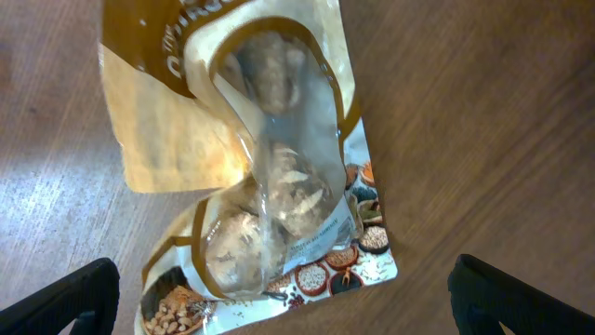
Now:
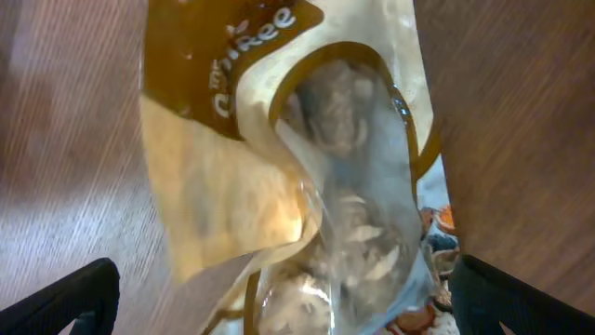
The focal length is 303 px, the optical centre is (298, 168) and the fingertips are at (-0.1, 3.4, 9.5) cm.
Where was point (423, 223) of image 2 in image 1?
[348, 176]
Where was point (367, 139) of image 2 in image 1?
[300, 102]
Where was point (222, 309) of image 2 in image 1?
[172, 236]
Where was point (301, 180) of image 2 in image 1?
[239, 131]
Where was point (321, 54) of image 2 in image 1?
[254, 24]
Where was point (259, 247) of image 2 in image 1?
[206, 186]
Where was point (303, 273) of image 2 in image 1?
[243, 211]
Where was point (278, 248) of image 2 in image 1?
[222, 190]
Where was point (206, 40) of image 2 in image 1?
[161, 8]
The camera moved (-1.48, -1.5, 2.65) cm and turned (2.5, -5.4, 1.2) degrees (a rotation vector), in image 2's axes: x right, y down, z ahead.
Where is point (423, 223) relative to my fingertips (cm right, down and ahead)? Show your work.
Same point in image 1: (348, 176)
Lens distortion: small
Without the rotation = (348, 176) rotated by (-2.5, 5.4, -1.2) degrees = (378, 188)
Disparity in x = 378 − 423 = -45 px
Pixels from centre = 378 − 298 = 80 px
Depth = (focal length × move right − pixels from centre × move ahead) ÷ disparity = (303 × (-1.48) − 80 × 2.65) ÷ (-45) = (-448.44 − 212) ÷ (-45) = -660.44 ÷ (-45) = 14.7 cm
Right of the camera = (x − centre x) × depth ÷ focal length = (423 − 298) × 14.7 ÷ 303 = 6.1 cm
Down from the camera = (y − centre y) × depth ÷ focal length = (223 − 168) × 14.7 ÷ 303 = 2.7 cm
From the fingertips = (right, down, depth) − fingertips = (6.1, 2.7, 14.7) − (-0.1, 3.4, 9.5) = (6.2, -0.7, 5.2) cm
Would closing now pinch that exact spot? no
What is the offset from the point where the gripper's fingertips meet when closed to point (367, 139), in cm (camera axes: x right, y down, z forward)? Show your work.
Same point in image 1: (300, 102)
Lens distortion: small
Without the rotation = (300, 102) rotated by (-2.5, 5.4, -1.2) degrees = (327, 115)
Disparity in x = 327 − 367 = -40 px
Pixels from centre = 327 − 298 = 29 px
Depth = (focal length × move right − pixels from centre × move ahead) ÷ disparity = (303 × (-1.48) − 29 × 2.65) ÷ (-40) = (-448.44 − 76.85) ÷ (-40) = -525.29 ÷ (-40) = 13.1 cm
Right of the camera = (x − centre x) × depth ÷ focal length = (367 − 298) × 13.1 ÷ 303 = 3.0 cm
Down from the camera = (y − centre y) × depth ÷ focal length = (139 − 168) × 13.1 ÷ 303 = -1.3 cm
From the fingertips = (right, down, depth) − fingertips = (3.0, -1.3, 13.1) − (-0.1, 3.4, 9.5) = (3.1, -4.7, 3.6) cm
Would closing now pinch that exact spot? no
